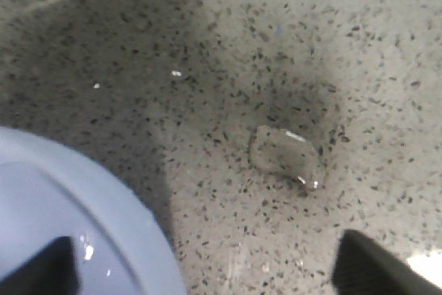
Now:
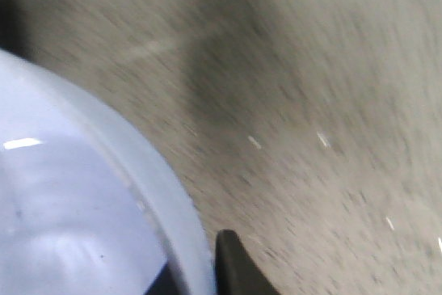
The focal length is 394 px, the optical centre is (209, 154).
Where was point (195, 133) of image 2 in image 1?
[16, 79]
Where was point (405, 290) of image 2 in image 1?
[281, 240]
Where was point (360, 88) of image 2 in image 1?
out of view
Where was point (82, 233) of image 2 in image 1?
out of view
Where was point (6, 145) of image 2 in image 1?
out of view
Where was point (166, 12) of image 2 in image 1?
out of view
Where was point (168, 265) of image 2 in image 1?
on the gripper
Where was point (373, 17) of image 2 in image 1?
out of view
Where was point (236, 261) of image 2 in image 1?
on the gripper
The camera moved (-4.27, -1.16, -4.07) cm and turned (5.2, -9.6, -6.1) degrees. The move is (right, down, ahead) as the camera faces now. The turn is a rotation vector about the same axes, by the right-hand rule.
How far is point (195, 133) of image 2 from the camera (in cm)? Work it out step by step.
Same point in image 1: (16, 79)
Lens distortion: small
With the camera's turn undone = (16, 79) rotated by (-5.2, 9.6, 6.1) degrees = (101, 104)
Disparity in x = 101 - 195 = -94 px
Pixels from centre = 101 - 209 = -108 px
Depth = (focal length · move right - pixels from centre · move ahead) / disparity = (394 · (-4.27) - (-108) · (-4.07)) / (-94) = (-1682.38 - 439.56) / (-94) = -2121.94 / (-94) = 22.6 cm
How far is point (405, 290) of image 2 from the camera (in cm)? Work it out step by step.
Same point in image 1: (281, 240)
Lens distortion: small
With the camera's turn undone = (281, 240) rotated by (-5.2, 9.6, 6.1) degrees = (342, 295)
Disparity in x = 342 - 405 = -63 px
Pixels from centre = 342 - 209 = 133 px
Depth = (focal length · move right - pixels from centre · move ahead) / disparity = (394 · (-4.27) - 133 · (-4.07)) / (-63) = (-1682.38 - (-541.31)) / (-63) = -1141.07 / (-63) = 18.1 cm
